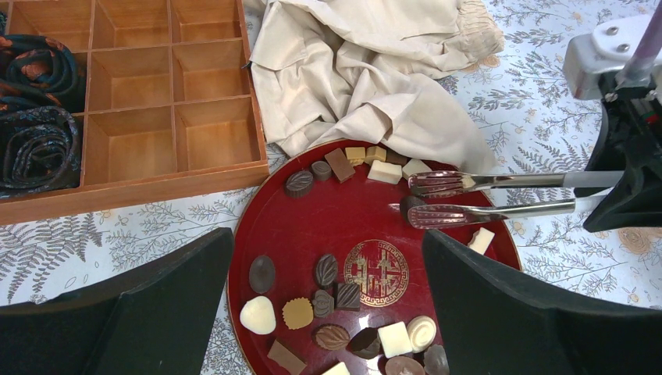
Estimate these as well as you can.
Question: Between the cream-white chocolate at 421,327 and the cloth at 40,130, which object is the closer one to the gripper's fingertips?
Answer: cream-white chocolate

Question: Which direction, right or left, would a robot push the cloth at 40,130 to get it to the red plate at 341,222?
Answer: right

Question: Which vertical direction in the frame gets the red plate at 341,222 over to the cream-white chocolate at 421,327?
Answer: down

